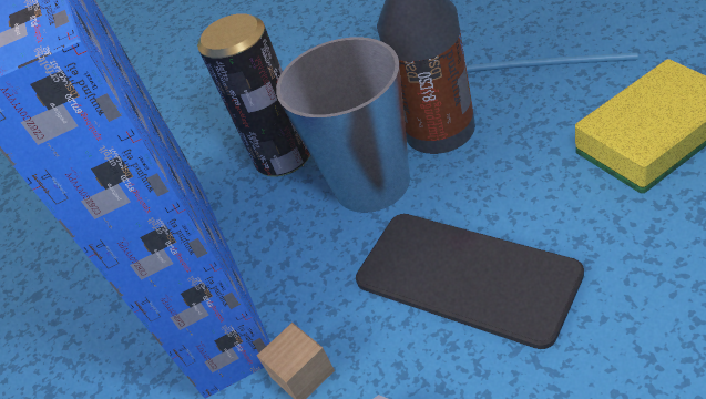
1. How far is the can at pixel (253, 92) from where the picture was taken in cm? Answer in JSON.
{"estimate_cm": 55.4}
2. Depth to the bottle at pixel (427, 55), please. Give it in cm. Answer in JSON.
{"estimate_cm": 52.5}
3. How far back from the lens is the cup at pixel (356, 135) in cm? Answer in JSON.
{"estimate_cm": 49.7}
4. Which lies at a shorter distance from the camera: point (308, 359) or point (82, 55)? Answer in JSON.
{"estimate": "point (82, 55)"}
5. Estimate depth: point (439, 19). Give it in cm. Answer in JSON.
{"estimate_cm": 51.5}
